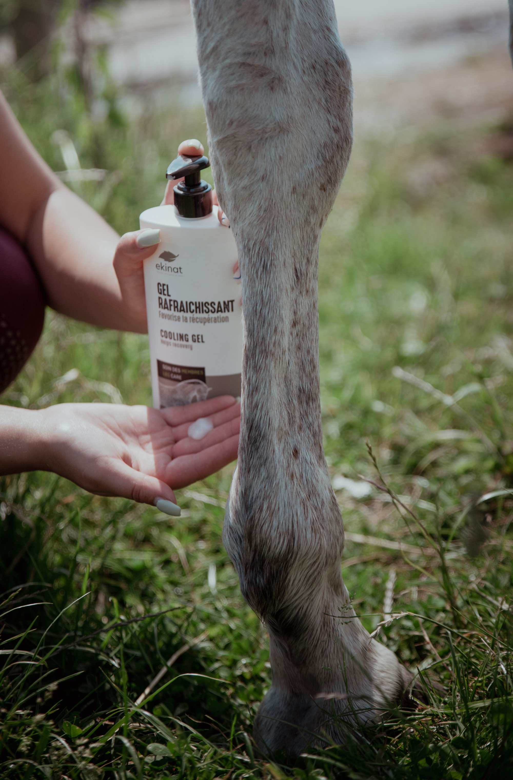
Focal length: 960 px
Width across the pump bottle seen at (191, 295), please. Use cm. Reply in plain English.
The pump bottle seen at (191, 295) is roughly 8.2 cm across.
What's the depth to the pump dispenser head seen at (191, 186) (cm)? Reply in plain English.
Measured from the camera, the pump dispenser head seen at (191, 186) is 83.9 cm away.
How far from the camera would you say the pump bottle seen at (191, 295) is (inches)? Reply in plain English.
In camera coordinates, the pump bottle seen at (191, 295) has a depth of 33.4 in.
